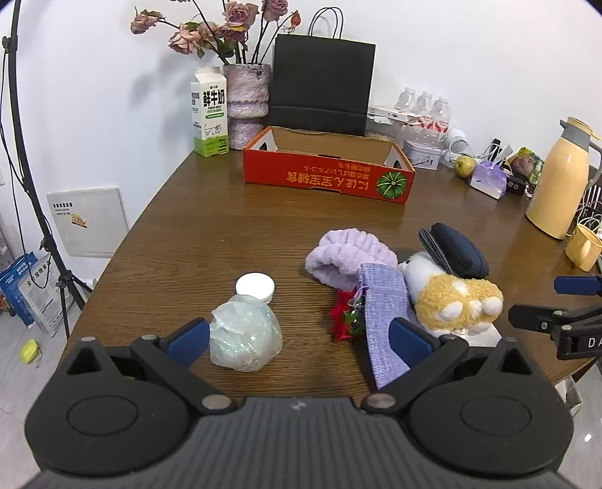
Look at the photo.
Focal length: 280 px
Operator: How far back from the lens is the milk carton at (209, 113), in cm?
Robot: 60.0 centimetres
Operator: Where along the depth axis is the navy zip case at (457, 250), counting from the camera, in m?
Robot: 0.273 metres
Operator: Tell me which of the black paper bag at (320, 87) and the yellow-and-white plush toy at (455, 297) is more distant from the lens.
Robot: the black paper bag
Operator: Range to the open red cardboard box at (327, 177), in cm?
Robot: 50.6 centimetres
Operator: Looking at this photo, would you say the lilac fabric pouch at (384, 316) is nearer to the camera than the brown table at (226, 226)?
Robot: yep
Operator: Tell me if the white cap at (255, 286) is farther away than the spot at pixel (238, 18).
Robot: nope
